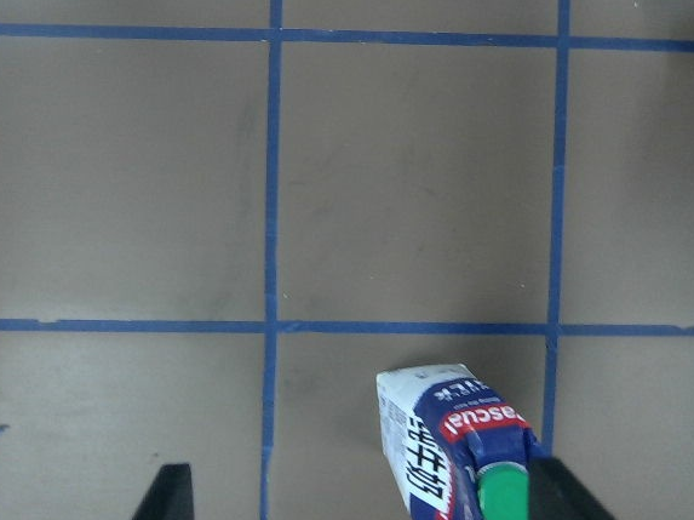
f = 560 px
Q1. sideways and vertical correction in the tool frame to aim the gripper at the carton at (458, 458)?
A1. Right by 6.3 cm, down by 5.6 cm

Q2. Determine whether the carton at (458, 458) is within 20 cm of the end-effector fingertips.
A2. Yep

